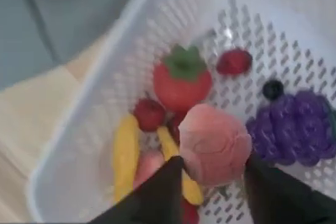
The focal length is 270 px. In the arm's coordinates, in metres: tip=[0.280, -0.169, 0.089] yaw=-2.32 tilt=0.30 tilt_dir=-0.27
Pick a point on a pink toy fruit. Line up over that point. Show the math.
Pink toy fruit: pixel (214, 143)
Where the gripper would land: (214, 164)
Gap right in the picture ~ 0.000 m
Gap up in the picture ~ 0.011 m
Picture right, in the arm's axes = (cos(yaw), sin(yaw)) = (cos(-2.32), sin(-2.32)) = (-0.681, -0.732)
Picture up, in the arm's axes = (-sin(yaw), cos(yaw)) = (0.732, -0.681)
Move = gap right * picture right + gap up * picture up = 0.000 * (-0.681, -0.732) + 0.011 * (0.732, -0.681) = (0.008, -0.007) m
Target = tip + move = (0.280, -0.169) + (0.008, -0.007) = (0.288, -0.176) m
Distance to move = sqrt(0.008**2 + (-0.007)**2) = 0.011 m
Lined up already (within 0.02 m)? 0.011 < 0.02, so yes
